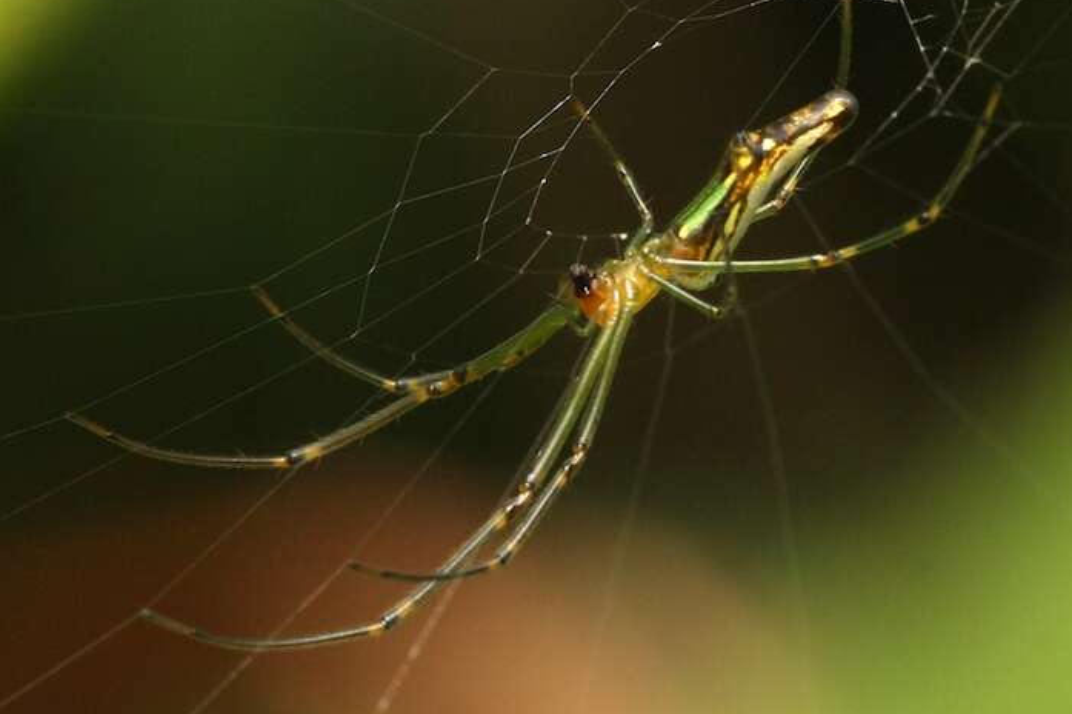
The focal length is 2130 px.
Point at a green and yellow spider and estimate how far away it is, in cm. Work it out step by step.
Location: (605, 333)
Opposite edges: (166, 625), (997, 86)
Apparent span = √((997 - 166)² + (625 - 86)²) = 990 px
True span ≈ 2.9 cm
Distance from the camera = focal length × true span / apparent span = 2130 × 2.9 / 990 = 6.2 cm
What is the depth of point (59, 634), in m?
0.06
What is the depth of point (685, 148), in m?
0.07
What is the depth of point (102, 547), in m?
0.06
